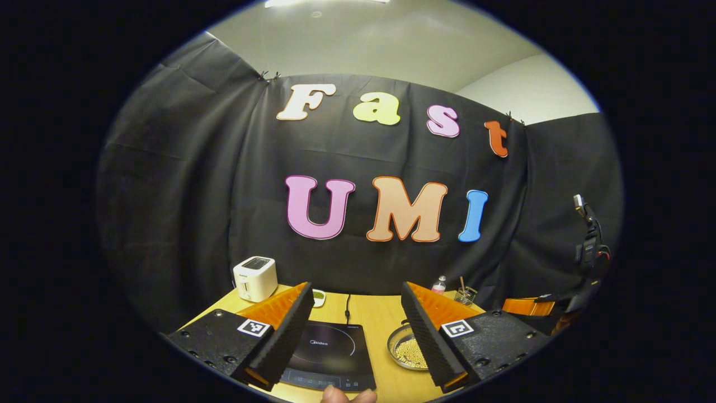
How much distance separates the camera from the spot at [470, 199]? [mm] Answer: 732 millimeters.
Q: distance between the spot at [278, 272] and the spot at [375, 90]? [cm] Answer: 110.2 centimeters.
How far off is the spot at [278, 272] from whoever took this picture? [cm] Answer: 69.3 centimeters.
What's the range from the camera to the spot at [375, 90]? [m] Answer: 0.736 meters.
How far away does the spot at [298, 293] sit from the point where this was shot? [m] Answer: 0.117 meters.
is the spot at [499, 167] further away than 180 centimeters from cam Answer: No.
